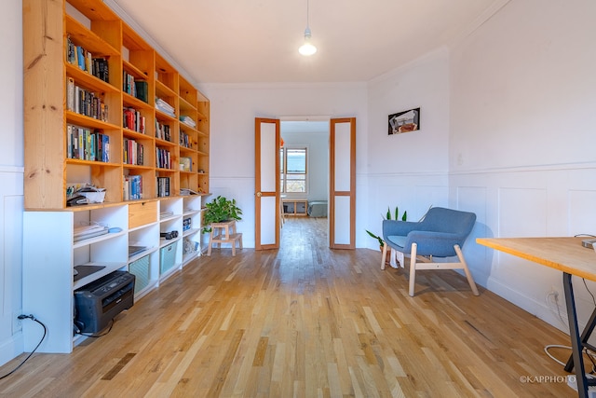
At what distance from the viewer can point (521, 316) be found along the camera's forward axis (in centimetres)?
207

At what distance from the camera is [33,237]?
1609 millimetres

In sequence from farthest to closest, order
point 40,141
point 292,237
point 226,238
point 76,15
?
point 292,237 > point 226,238 > point 76,15 > point 40,141

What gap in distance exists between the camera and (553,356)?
1576mm

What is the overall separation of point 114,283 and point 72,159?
2.81 ft

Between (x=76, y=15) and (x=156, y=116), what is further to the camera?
(x=156, y=116)

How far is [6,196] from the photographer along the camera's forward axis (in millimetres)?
1510

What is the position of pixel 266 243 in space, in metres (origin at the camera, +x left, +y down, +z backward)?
(0.49, 0.70, -4.25)

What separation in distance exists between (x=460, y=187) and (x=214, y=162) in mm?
3472

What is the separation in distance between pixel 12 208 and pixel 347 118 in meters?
3.77

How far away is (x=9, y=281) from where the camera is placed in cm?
154

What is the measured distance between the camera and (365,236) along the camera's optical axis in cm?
432

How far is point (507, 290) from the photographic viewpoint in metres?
2.35

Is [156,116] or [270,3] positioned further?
[156,116]

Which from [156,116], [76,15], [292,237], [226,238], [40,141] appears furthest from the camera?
[292,237]

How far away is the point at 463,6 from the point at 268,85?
106 inches

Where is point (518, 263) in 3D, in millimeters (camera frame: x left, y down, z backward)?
(-1837, 536, -2256)

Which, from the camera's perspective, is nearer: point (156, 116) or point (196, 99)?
point (156, 116)

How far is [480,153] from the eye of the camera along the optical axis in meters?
2.73

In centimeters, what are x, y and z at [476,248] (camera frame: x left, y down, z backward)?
(-185, 51, -280)

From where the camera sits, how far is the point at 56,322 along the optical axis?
1.61 meters

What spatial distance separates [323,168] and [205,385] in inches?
314

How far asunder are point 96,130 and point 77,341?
157 cm
